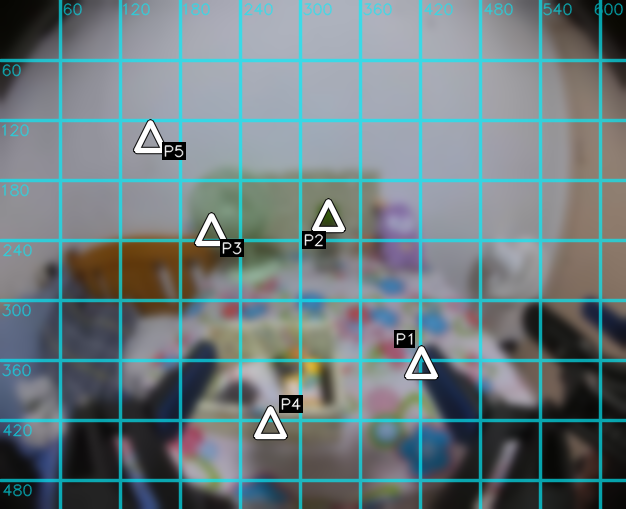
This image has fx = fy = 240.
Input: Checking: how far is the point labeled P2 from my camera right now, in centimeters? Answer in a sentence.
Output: In camera coordinates, the point labeled P2 has a depth of 64.5 cm.
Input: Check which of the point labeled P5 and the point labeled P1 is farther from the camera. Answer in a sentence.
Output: Between the point labeled P1 and the point labeled P5, the one that lies farther from the camera is the point labeled P5.
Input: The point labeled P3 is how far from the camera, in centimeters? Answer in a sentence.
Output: In this image, the depth of the point labeled P3 is roughly 55.1 cm.
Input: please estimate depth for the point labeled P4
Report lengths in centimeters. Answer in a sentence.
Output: The photo places the point labeled P4 at a depth of 22.9 cm.
